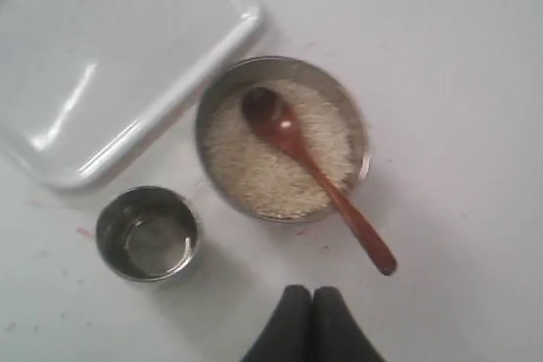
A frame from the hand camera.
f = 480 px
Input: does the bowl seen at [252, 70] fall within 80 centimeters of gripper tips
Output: yes
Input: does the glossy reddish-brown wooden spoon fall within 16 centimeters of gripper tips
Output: no
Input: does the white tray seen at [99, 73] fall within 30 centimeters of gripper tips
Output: no
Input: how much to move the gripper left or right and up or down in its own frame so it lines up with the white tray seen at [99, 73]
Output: left: 18.5 centimeters; up: 3.7 centimeters
